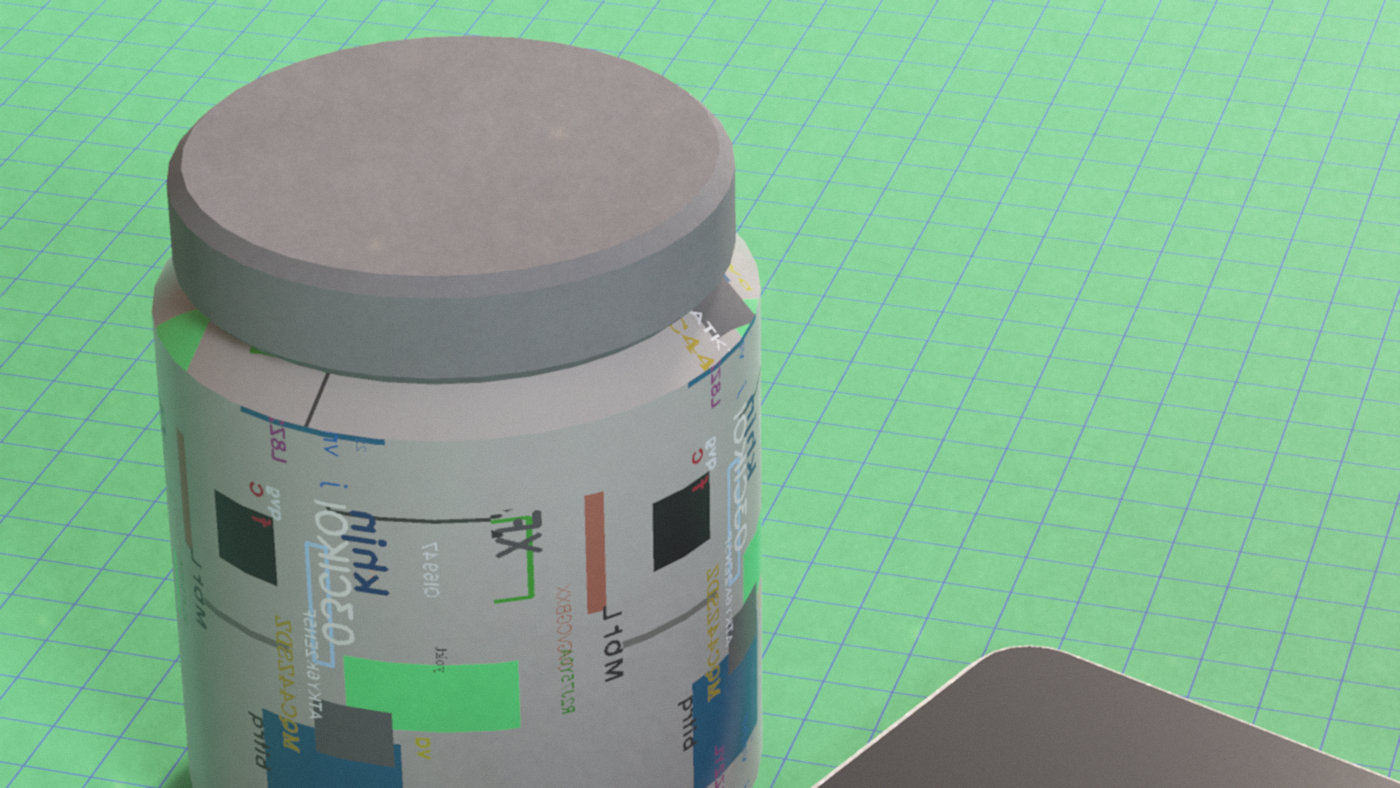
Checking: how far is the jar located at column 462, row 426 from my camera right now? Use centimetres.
53.2 centimetres
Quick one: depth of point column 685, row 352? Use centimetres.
54.5 centimetres
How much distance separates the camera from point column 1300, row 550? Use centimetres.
65.5 centimetres
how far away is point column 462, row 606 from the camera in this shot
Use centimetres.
54.3 centimetres
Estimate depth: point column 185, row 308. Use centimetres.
55.4 centimetres
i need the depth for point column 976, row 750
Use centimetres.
59.5 centimetres
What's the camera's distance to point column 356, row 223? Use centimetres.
53.8 centimetres
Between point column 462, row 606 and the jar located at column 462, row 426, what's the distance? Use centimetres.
2.5 centimetres
